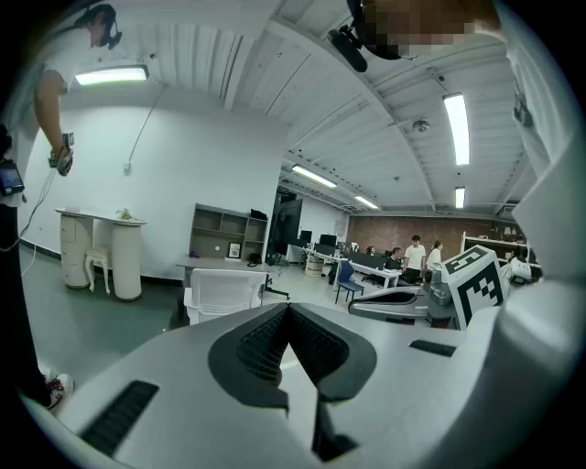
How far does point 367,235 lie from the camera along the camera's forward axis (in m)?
5.293

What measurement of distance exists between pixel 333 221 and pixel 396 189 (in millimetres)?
2414

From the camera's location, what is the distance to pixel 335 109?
143.4cm

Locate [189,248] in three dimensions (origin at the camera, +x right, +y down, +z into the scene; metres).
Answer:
(-1.106, 0.159, 1.323)

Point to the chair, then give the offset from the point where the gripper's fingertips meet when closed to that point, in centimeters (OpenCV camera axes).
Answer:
(225,291), offset (-43.4, 32.5, 71.2)

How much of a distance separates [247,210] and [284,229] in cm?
75.0

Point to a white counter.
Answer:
(126, 261)

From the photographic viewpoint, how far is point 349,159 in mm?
2592

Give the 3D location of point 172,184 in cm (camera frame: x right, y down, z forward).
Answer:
(-134.5, -56.9, 124.4)

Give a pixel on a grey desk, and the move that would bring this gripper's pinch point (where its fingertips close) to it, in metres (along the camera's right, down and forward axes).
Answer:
[210, 265], offset (-0.806, 0.254, 1.135)

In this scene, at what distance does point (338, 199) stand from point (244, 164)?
3.733 metres

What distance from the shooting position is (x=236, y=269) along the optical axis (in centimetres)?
130.5

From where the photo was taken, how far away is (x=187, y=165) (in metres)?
1.299

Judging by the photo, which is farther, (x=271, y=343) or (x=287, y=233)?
(x=287, y=233)

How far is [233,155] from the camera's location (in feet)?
5.086

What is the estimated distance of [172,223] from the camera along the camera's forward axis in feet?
4.232

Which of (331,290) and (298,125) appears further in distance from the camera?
(331,290)

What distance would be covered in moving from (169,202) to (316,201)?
164.43 inches

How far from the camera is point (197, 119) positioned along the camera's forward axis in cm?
125.0

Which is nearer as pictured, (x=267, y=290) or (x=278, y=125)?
(x=278, y=125)
